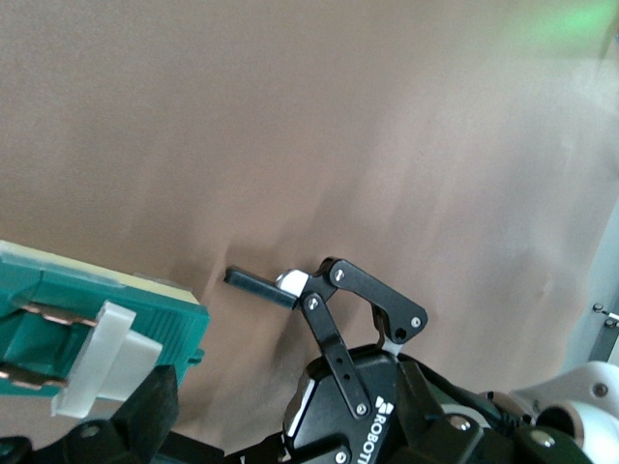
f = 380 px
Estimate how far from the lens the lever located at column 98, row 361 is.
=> 12.9 centimetres.
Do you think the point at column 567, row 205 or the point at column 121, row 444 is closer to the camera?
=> The point at column 121, row 444.
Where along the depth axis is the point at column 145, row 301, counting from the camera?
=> 14.8 centimetres.
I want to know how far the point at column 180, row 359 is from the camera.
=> 16.0 centimetres.
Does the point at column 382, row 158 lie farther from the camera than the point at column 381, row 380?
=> Yep.
